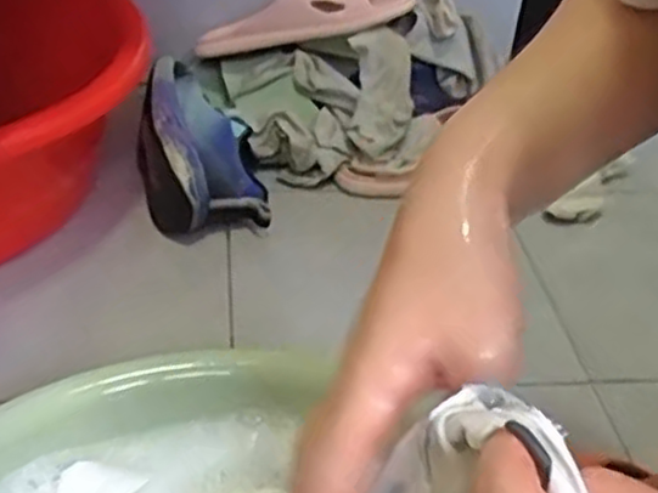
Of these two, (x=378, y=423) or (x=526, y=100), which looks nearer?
(x=378, y=423)

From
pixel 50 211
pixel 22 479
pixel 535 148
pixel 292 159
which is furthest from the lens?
pixel 292 159

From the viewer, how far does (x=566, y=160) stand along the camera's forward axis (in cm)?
33.8

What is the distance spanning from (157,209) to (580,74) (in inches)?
22.44

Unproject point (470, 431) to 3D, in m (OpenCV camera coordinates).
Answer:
(0.042, 0.055, 0.251)

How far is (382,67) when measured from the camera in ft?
3.097

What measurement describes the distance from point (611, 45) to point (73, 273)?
0.552 metres

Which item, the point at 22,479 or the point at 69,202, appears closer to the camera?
the point at 22,479

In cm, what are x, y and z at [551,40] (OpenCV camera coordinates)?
(9.3, -8.6, 35.2)

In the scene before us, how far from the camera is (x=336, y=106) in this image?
36.54 inches

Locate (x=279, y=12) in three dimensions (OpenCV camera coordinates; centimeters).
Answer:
(-5.5, -26.1, 94.2)

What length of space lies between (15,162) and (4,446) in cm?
27.6

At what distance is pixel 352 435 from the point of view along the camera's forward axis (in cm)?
28.2

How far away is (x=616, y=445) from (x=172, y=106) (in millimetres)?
525

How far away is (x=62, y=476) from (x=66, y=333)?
0.275m

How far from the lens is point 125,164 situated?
2.980ft

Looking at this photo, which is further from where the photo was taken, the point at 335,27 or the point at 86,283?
the point at 335,27

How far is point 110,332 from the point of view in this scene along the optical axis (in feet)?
2.378

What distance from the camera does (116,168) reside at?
89.7cm

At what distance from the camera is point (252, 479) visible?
475 mm

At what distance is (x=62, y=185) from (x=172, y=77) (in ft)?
0.647

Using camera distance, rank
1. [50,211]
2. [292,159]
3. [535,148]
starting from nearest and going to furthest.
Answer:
[535,148]
[50,211]
[292,159]

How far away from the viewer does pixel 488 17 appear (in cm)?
108.1
